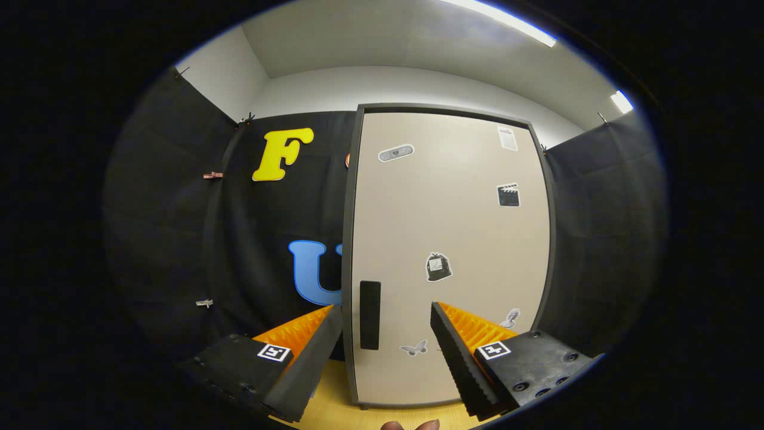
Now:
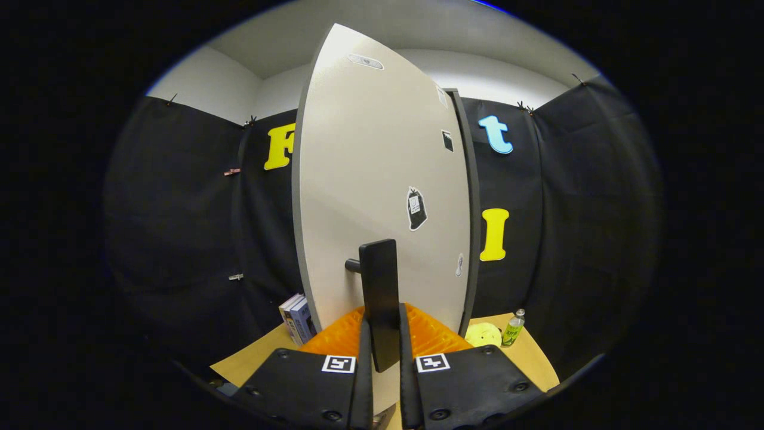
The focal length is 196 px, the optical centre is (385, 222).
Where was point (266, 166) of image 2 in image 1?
[255, 176]
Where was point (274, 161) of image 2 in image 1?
[266, 172]
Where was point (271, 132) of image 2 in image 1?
[268, 136]
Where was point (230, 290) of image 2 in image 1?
[197, 317]
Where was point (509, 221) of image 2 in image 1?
hidden
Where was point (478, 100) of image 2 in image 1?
hidden
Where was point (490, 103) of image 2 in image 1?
hidden
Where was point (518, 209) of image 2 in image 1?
hidden
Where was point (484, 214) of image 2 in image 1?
hidden
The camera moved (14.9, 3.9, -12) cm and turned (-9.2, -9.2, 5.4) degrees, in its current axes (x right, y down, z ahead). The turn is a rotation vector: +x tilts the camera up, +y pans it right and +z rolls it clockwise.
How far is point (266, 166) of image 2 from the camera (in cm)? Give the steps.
Match in image 1: (255, 176)
Lens distortion: too large to triangulate
Depth by eye ≈ 90.1 cm
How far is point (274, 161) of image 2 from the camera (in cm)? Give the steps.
Match in image 1: (266, 172)
Lens distortion: too large to triangulate
Depth by eye ≈ 89.4 cm
